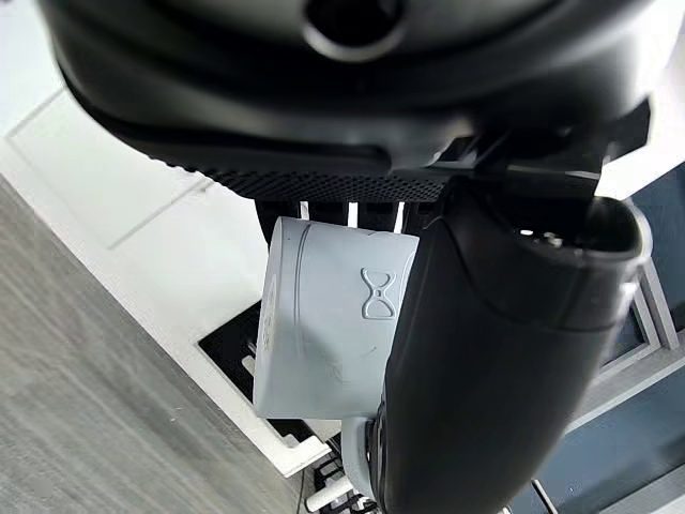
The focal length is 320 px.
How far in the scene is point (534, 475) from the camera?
7.0 centimetres

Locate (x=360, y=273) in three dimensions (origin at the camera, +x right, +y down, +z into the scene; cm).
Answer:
(0.1, 0.1, 10.4)

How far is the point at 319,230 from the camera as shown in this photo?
107 millimetres

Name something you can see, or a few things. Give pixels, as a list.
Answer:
- mug [331, 320]

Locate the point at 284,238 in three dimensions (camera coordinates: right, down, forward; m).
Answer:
(-0.024, -0.010, 0.107)

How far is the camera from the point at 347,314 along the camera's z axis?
10.1 centimetres

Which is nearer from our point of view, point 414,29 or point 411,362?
point 414,29

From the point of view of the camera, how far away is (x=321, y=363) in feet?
0.33

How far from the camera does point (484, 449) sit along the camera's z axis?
66 mm

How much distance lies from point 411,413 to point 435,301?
2.8cm

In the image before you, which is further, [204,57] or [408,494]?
[408,494]

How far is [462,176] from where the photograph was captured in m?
0.06

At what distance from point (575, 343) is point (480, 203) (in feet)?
0.09

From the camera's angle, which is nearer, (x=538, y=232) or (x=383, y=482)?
(x=538, y=232)

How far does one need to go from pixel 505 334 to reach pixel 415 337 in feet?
0.07

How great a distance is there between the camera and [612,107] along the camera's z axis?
0.05m

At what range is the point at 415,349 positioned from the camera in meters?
0.07

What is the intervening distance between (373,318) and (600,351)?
0.06 m
